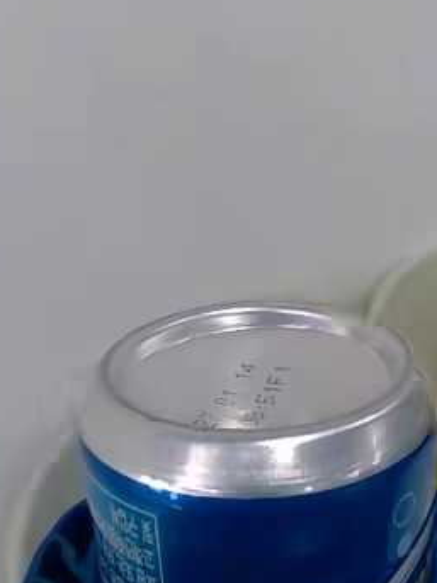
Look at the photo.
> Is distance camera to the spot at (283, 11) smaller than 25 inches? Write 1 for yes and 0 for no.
1
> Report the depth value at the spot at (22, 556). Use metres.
That's 0.437 metres.
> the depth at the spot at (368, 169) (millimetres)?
The spot at (368, 169) sits about 387 millimetres away.
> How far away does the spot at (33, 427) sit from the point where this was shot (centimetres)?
The spot at (33, 427) sits about 38.9 centimetres away.
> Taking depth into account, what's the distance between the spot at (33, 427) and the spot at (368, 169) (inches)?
Around 9.6 inches.
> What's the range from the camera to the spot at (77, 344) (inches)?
Roughly 14.6 inches.
